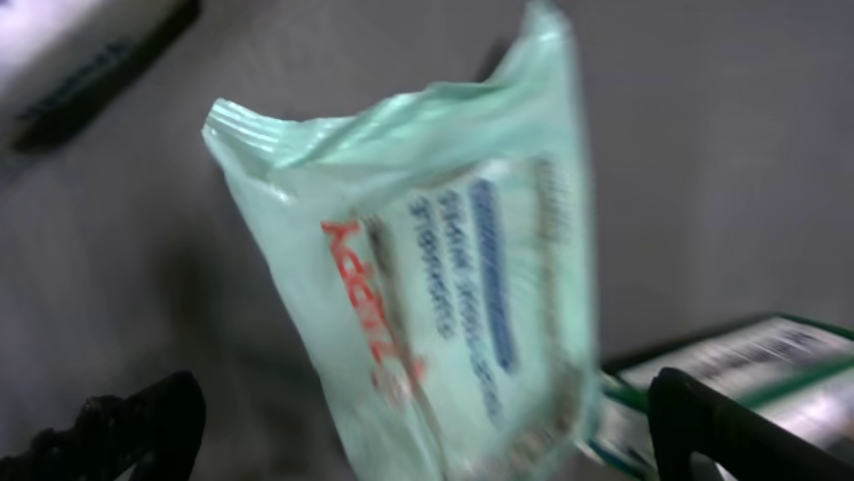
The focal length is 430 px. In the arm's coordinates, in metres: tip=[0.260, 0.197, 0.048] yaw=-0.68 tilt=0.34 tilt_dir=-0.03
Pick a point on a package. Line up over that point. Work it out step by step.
Package: pixel (414, 202)
Spot straight below the gripper: (422, 391)
Error right in the picture ~ -0.003 m
Error up in the picture ~ 0.043 m
Picture right, in the arm's axes = (cos(yaw), sin(yaw)) = (cos(-0.68), sin(-0.68)) = (0.778, -0.629)
Picture up, in the arm's axes = (-sin(yaw), cos(yaw)) = (0.629, 0.778)
Move = error right * picture right + error up * picture up = -0.003 * (0.778, -0.629) + 0.043 * (0.629, 0.778) = (0.025, 0.035) m
Target = tip + move = (0.260, 0.197) + (0.025, 0.035) = (0.285, 0.232) m
Distance to move = sqrt(0.025**2 + 0.035**2) = 0.043 m
Lined up before moving (within 0.02 m)? 0.043 >= 0.02, so no
